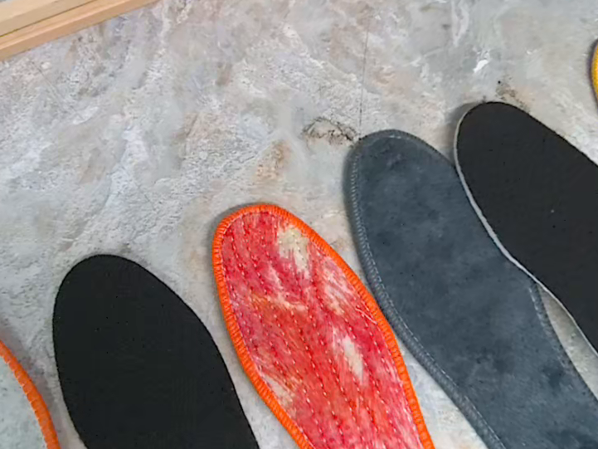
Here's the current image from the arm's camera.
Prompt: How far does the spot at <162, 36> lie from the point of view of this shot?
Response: 34.8 cm.

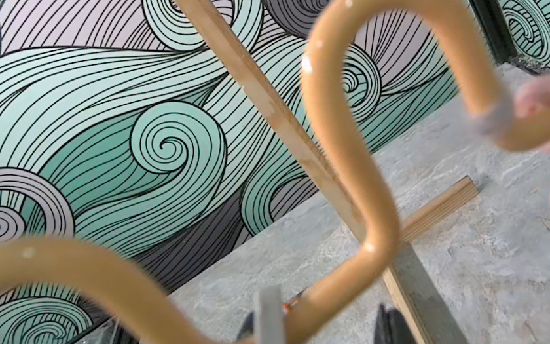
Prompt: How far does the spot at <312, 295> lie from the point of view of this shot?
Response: 9.8 cm.

